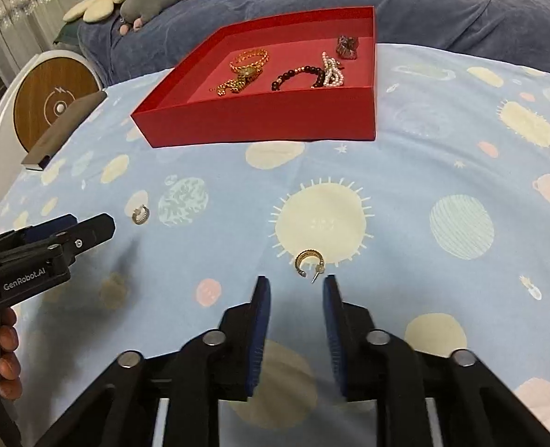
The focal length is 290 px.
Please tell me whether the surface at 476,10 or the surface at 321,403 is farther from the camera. That's the surface at 476,10.
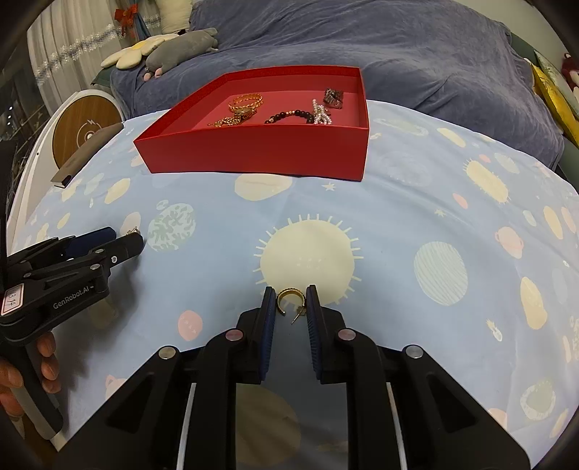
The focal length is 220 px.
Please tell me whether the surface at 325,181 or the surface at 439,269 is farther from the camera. That's the surface at 325,181.
